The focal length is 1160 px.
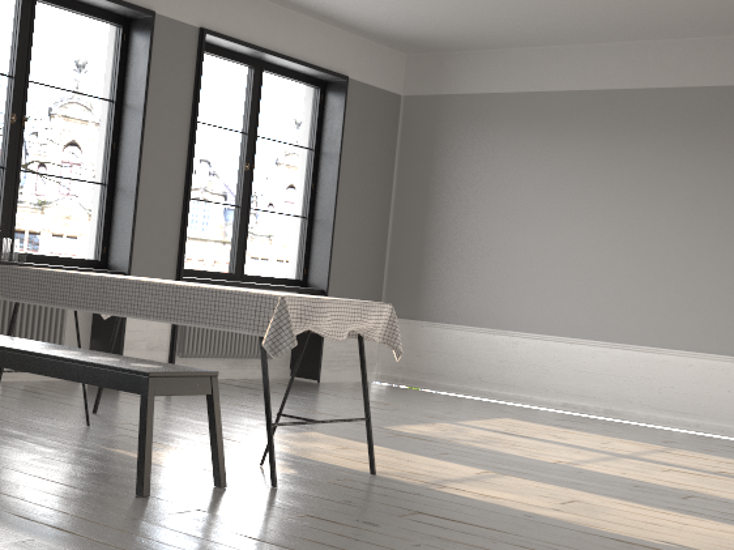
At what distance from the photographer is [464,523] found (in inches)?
173

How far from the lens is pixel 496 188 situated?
10.00m

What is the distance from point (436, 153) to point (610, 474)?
190 inches

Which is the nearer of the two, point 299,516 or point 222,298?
point 299,516

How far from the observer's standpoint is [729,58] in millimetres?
8935

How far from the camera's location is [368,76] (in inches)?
400

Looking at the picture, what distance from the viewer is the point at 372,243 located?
10402 mm

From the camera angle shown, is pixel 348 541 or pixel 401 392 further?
pixel 401 392

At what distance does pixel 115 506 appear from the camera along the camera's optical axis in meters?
4.01

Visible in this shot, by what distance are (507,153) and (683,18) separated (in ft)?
6.46

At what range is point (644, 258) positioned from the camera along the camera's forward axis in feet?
30.2

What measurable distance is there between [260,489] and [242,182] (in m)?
4.90

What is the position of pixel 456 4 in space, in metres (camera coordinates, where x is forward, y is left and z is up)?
(8.64, -0.66, 2.00)

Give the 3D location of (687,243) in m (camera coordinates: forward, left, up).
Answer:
(9.02, -2.45, 0.24)

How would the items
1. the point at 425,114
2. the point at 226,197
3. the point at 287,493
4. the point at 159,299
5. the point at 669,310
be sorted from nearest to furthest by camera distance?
the point at 287,493 < the point at 159,299 < the point at 669,310 < the point at 425,114 < the point at 226,197

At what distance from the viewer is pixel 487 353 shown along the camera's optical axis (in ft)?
32.6

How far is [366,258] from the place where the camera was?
33.9ft

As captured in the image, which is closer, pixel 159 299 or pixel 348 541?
pixel 348 541

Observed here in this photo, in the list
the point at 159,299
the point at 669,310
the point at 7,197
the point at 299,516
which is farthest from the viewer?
the point at 669,310

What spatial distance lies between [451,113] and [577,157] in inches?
51.4

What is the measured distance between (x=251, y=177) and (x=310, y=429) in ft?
10.4

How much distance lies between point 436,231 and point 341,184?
99 cm

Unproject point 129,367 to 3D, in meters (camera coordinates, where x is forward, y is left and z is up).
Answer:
(4.37, 0.91, -0.35)
